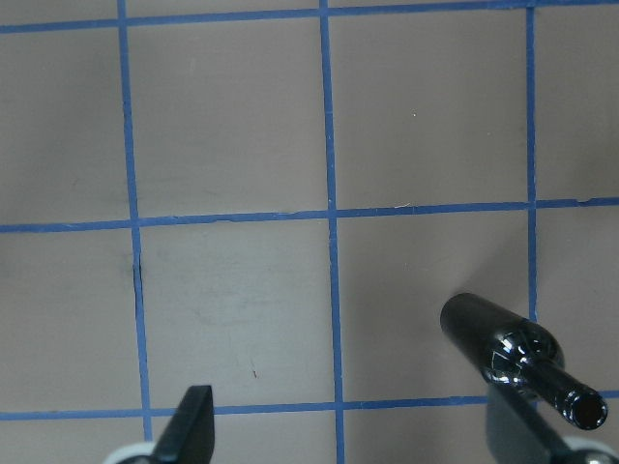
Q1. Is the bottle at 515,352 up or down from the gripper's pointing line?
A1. Down

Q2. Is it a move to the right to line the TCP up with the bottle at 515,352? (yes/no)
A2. Yes

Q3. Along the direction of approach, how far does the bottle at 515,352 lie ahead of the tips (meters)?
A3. 0.211 meters

